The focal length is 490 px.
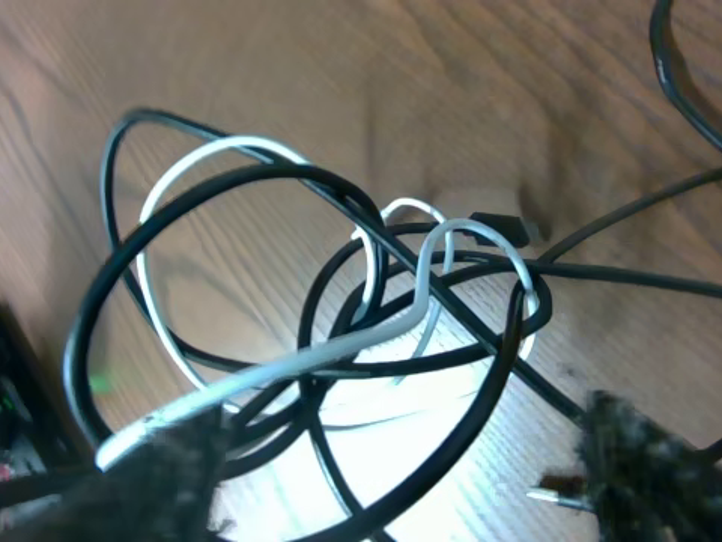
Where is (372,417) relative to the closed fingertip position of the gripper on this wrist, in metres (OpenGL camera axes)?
(0.001, -0.048, -0.179)

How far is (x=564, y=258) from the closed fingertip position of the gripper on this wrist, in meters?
0.164

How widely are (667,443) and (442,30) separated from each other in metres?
0.241

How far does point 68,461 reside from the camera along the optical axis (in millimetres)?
392

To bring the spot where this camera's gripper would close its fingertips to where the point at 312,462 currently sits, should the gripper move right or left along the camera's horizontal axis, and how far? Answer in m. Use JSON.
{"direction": "left", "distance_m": 0.034}

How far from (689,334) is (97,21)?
45.9 cm

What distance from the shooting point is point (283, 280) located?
0.999 feet

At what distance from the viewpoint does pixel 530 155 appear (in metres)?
0.233

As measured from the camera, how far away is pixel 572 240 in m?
0.222

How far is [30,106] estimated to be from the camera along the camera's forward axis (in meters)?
0.437

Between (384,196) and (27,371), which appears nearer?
(384,196)

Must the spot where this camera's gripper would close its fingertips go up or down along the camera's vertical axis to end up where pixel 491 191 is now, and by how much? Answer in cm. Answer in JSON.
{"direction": "up", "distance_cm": 7.4}

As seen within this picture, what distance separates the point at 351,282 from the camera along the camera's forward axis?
0.921 feet

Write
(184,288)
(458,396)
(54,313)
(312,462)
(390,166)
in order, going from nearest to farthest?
(458,396), (390,166), (312,462), (184,288), (54,313)

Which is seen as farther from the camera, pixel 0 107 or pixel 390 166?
pixel 0 107

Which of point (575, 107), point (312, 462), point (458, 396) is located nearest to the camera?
point (575, 107)

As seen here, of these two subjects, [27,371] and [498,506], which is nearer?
[498,506]

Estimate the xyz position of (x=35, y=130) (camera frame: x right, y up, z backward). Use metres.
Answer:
(-0.279, 0.121, -0.433)

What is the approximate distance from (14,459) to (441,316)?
36.4 centimetres

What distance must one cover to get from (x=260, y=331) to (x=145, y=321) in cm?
10.7

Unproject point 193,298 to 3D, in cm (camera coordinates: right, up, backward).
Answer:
(-11.4, -1.9, -34.1)

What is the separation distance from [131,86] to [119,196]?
0.272ft

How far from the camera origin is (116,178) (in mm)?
380

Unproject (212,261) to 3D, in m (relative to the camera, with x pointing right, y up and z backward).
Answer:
(-0.098, 0.007, -0.333)

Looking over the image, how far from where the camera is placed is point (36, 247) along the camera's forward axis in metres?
0.430

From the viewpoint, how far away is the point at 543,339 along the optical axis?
22.9 cm

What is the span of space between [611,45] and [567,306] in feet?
0.399
